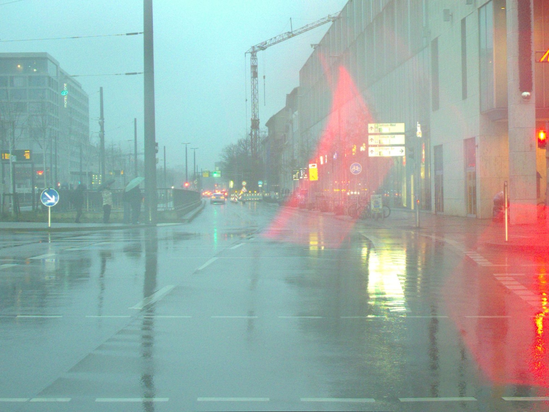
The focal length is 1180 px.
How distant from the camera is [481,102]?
52.5 metres

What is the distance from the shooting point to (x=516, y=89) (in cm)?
4828

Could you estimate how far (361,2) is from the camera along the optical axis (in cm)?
5624

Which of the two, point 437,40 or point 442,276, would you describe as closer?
point 442,276

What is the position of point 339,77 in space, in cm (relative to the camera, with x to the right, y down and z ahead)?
(314, -614, 5664)

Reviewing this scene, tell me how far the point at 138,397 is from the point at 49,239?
31832mm

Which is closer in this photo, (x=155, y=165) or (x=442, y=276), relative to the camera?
(x=155, y=165)

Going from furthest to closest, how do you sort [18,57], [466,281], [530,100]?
[466,281] → [530,100] → [18,57]

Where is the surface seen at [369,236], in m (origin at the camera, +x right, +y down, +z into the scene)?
(4.58, 1.47, 56.89)

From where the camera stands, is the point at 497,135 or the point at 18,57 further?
the point at 497,135

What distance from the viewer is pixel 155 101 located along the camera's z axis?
45712 millimetres

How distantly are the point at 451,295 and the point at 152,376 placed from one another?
4838 centimetres

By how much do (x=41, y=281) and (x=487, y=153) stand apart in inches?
842

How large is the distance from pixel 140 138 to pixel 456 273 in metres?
22.3

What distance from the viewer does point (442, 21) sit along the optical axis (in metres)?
61.5

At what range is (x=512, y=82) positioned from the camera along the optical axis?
1898 inches

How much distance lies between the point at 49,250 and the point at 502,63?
20.5 metres

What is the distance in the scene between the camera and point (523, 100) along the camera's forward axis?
147ft

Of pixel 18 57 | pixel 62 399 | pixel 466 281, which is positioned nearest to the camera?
pixel 62 399

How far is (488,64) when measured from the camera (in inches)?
1999

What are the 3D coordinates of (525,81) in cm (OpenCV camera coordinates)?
(960, -473, 4490)

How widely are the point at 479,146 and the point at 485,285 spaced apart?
8.04m

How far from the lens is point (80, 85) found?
39407mm
